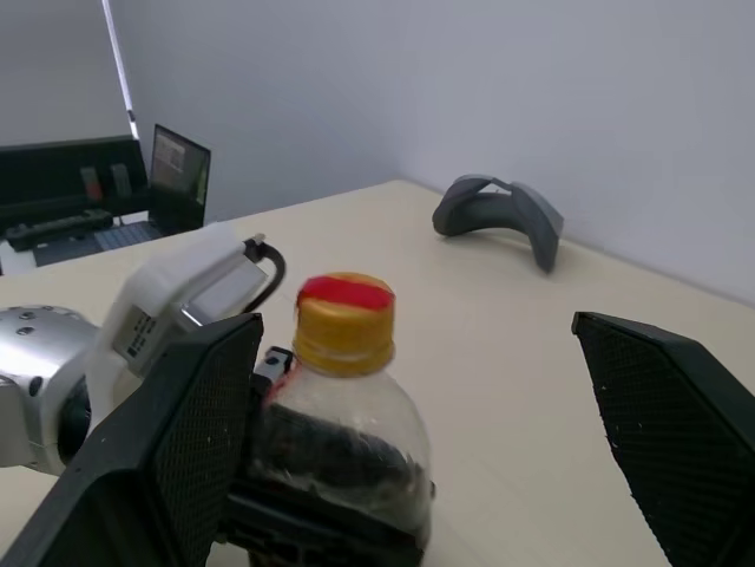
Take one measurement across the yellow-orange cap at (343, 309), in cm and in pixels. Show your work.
Physical size ≈ 3.0 cm
Edge pixels: (342, 376), (345, 273)
Size in pixels = √((345 − 342)² + (376 − 273)²) = 103 px
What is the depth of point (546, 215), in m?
0.542
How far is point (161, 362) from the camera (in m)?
0.075
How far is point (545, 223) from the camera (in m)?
0.540
